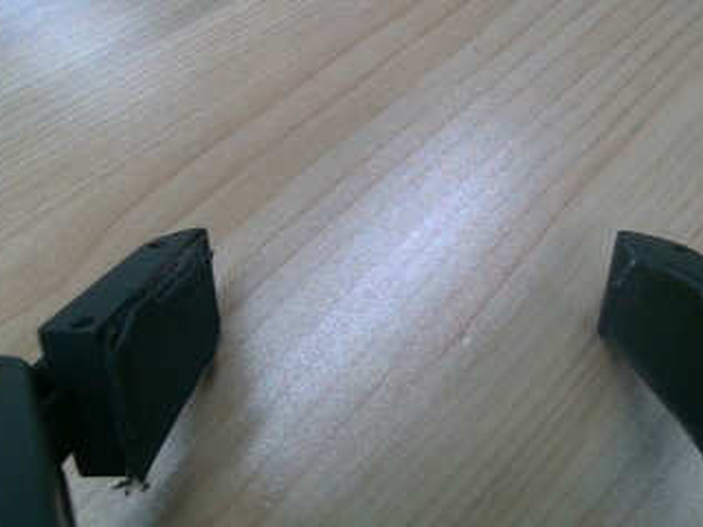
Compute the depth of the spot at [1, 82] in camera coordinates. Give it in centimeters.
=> 13.7 cm
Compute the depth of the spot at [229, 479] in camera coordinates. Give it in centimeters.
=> 9.3 cm
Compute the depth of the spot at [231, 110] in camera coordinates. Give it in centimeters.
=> 13.0 cm
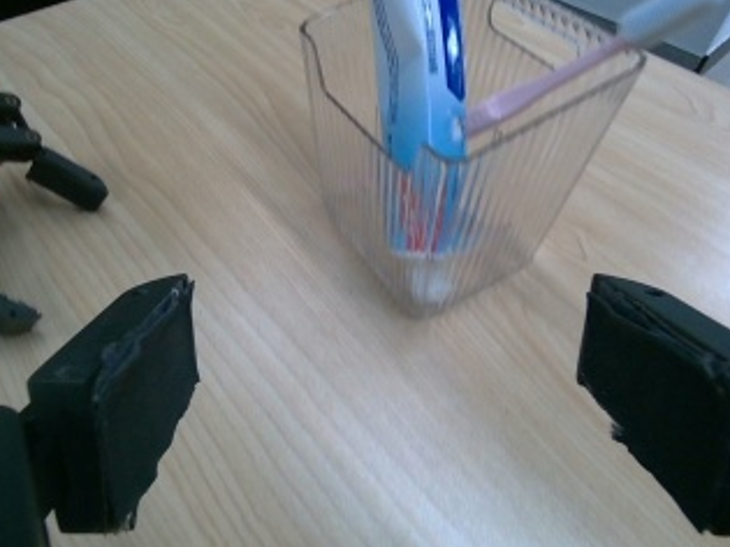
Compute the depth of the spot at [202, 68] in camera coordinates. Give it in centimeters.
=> 38.6 cm
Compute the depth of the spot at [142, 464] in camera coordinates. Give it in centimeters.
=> 7.3 cm
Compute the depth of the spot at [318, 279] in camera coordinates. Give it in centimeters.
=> 26.5 cm
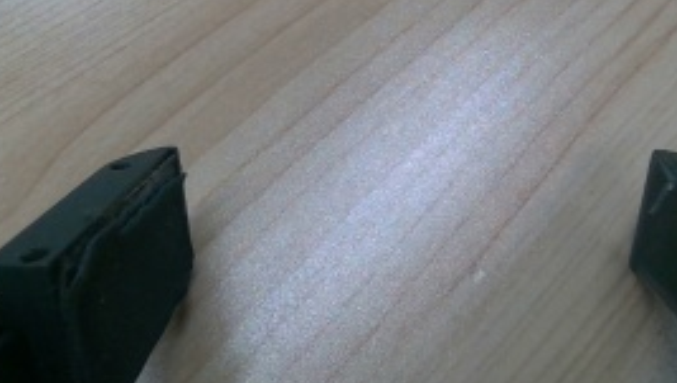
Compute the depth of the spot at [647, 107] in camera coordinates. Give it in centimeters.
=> 11.5 cm
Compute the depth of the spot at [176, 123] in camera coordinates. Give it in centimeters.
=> 11.8 cm
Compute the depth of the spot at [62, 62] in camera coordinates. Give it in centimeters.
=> 12.6 cm
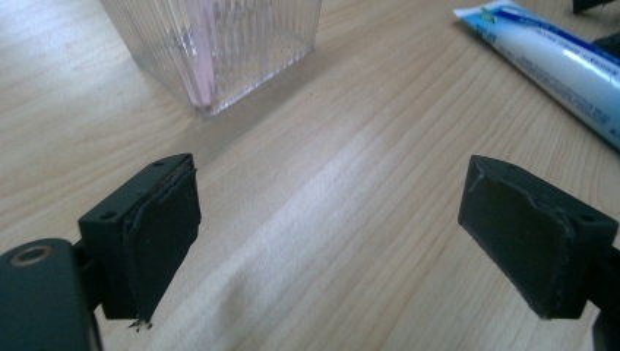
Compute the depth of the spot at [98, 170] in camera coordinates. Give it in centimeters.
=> 16.6 cm
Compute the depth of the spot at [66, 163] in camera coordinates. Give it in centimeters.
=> 16.7 cm
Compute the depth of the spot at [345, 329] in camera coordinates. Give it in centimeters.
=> 13.7 cm
